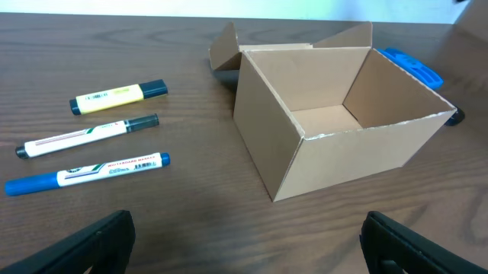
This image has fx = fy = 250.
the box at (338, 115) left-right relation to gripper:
right
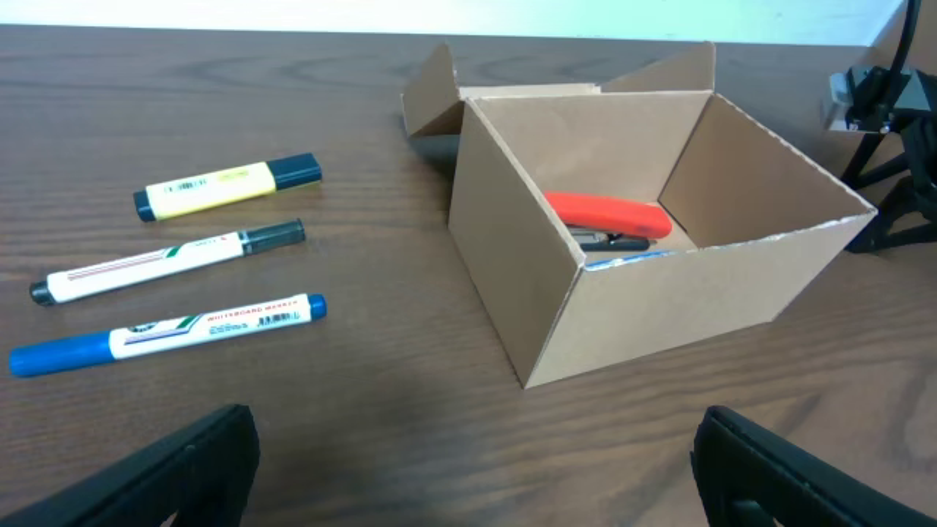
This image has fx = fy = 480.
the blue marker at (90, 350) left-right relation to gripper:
left
